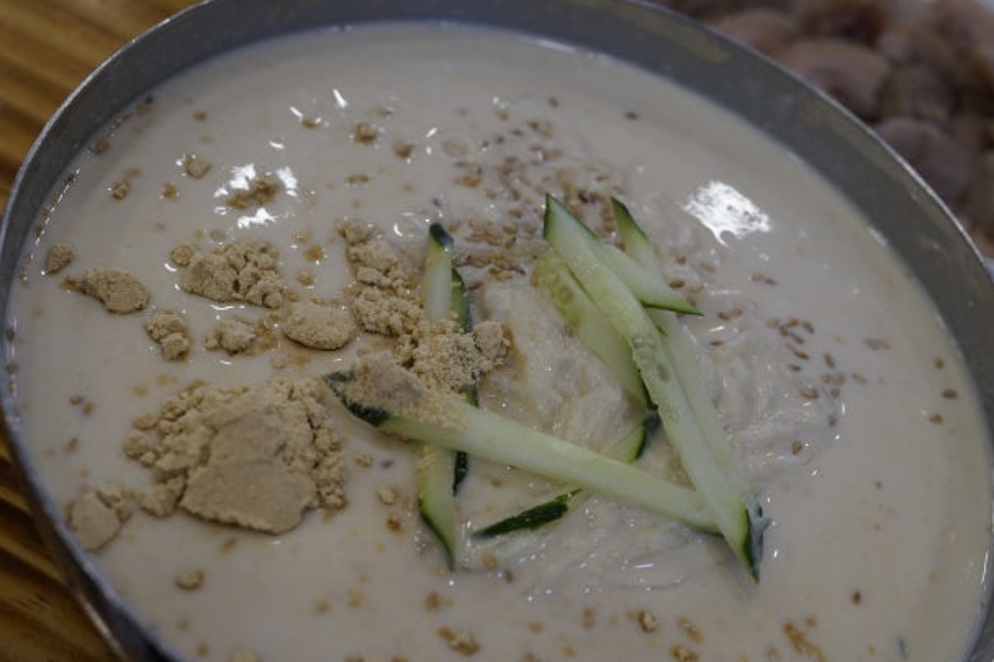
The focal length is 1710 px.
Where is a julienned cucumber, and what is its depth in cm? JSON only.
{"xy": [523, 449], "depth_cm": 30.4}
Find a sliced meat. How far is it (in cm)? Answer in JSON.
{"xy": [840, 71], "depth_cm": 45.6}
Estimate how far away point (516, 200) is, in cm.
35.1
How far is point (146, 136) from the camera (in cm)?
34.5
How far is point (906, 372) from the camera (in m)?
0.351
